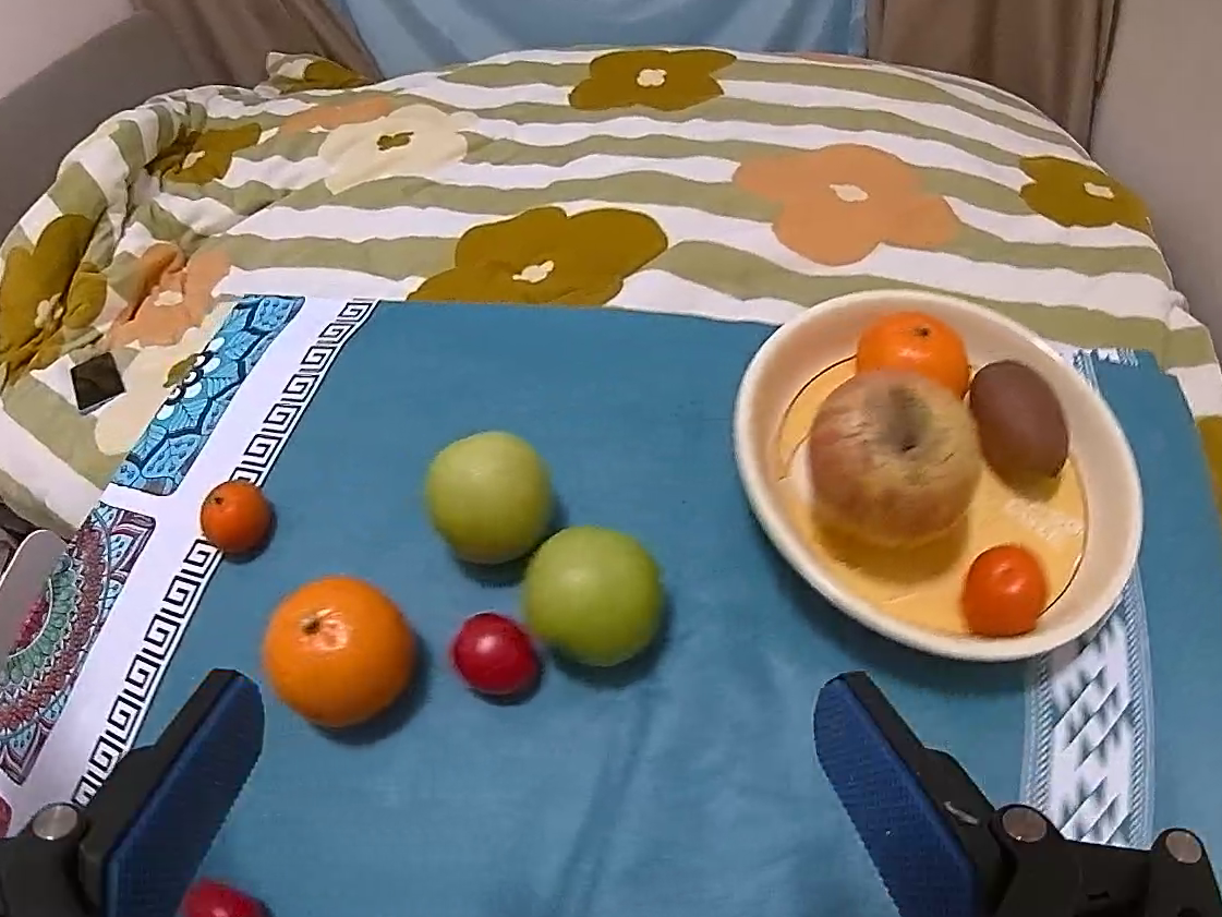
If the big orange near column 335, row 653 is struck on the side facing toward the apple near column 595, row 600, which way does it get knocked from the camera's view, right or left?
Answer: left
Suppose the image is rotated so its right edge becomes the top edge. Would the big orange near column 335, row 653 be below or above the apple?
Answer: below
